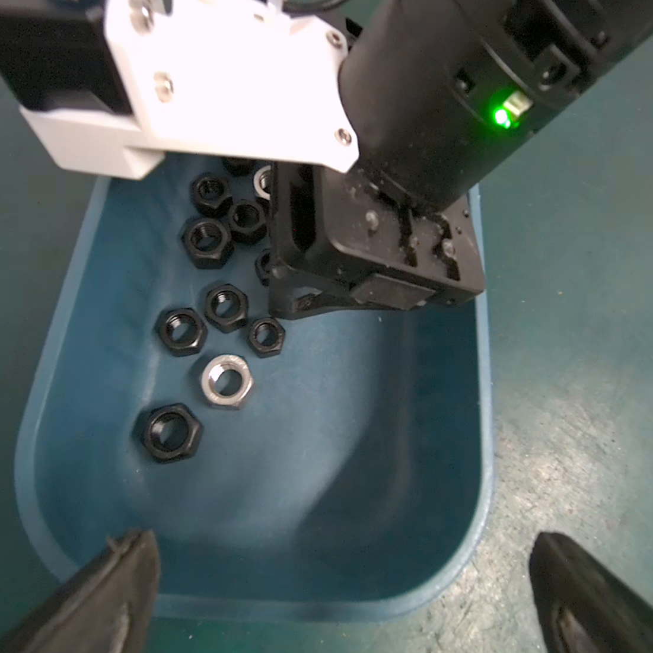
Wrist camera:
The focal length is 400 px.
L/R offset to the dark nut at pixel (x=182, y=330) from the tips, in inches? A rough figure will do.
Left 3 in
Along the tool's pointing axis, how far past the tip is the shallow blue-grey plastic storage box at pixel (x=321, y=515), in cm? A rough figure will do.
About 7 cm
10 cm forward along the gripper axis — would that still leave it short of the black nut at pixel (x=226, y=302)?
Yes
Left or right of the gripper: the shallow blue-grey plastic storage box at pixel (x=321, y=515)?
Left
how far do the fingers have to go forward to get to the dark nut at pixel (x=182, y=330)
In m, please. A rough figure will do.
About 0.12 m
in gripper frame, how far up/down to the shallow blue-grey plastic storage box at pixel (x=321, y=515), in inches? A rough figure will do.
Down 3 in
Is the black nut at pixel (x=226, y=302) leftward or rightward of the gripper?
Left
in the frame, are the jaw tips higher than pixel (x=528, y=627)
Yes
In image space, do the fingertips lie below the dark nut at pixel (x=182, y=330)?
Yes
